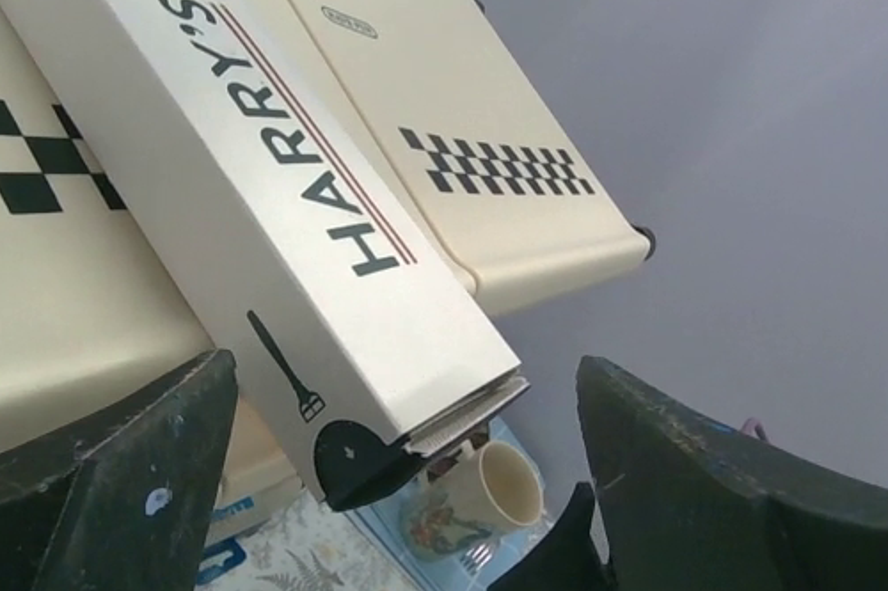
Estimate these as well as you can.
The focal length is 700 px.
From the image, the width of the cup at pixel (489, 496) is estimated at 81 millimeters.
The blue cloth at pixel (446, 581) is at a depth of 766 millimeters.
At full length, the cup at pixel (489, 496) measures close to 157 millimeters.
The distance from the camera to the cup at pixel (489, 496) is 686 millimeters.
